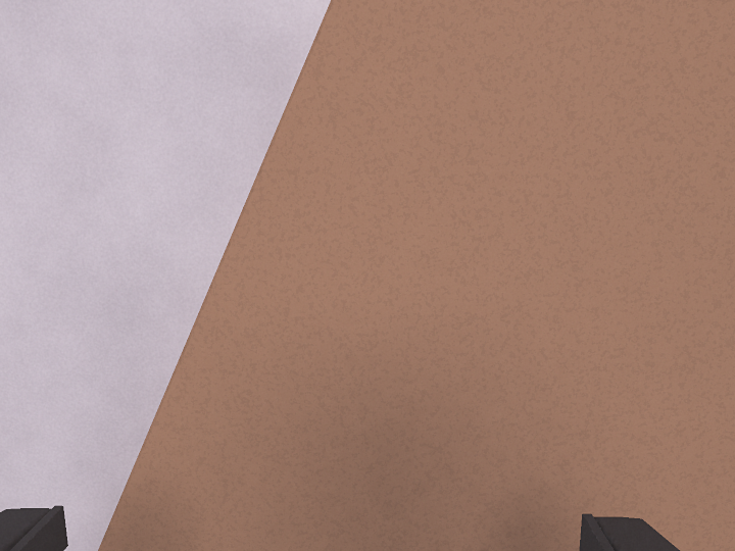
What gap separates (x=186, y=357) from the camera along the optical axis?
121 mm

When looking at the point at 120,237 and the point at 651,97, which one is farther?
the point at 120,237

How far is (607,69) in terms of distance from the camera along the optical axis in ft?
0.345

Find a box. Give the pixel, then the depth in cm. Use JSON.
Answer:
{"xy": [469, 293], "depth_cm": 11.5}

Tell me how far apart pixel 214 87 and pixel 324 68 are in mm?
39

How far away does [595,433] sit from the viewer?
0.119 m

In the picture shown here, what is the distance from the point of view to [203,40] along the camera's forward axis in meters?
0.131

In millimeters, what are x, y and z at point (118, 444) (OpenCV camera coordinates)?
(-72, 49, 152)

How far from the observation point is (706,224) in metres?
0.109

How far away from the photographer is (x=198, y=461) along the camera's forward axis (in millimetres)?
126

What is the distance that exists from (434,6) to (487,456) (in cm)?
9.8

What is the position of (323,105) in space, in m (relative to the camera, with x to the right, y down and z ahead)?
(-0.009, -0.035, 0.109)

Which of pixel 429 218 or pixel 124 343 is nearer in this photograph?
pixel 429 218

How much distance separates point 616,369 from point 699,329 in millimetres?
19

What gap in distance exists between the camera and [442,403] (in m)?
0.120

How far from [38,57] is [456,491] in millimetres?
149

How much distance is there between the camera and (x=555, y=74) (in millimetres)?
106
